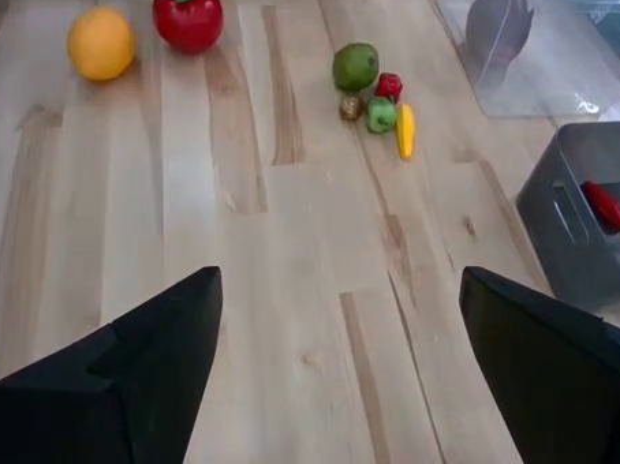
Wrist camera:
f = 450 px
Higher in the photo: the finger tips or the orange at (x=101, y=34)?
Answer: In the photo, the orange at (x=101, y=34) appears higher than the finger tips.
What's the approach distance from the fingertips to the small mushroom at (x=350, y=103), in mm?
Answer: About 348mm, forward only.
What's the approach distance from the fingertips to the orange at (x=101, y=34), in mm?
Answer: About 342mm, forward only.
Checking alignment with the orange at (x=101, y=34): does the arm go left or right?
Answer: Left, I think.
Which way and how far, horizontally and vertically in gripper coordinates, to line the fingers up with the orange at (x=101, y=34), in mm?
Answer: Move the gripper 203mm left and 68mm up.
